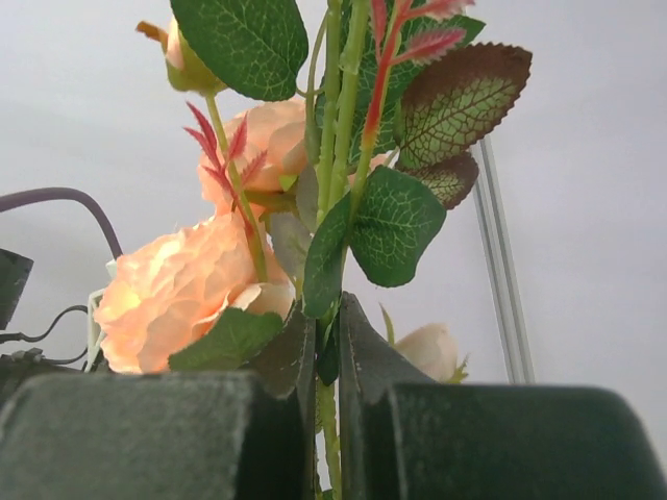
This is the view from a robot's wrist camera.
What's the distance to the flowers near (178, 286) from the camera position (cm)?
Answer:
Roughly 14.5 centimetres
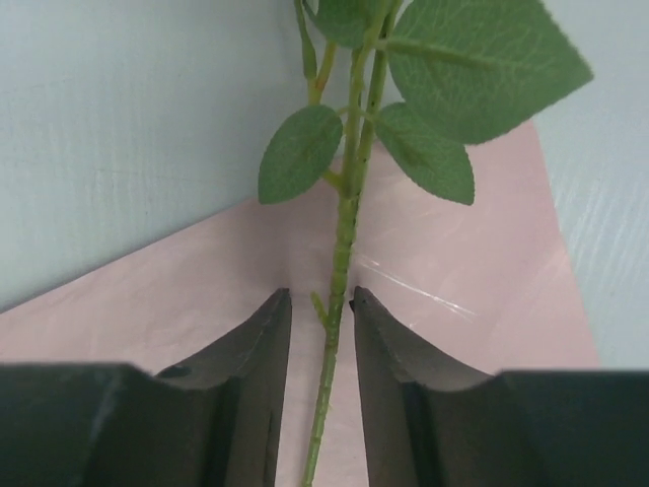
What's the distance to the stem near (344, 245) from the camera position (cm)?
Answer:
Roughly 14.3 centimetres
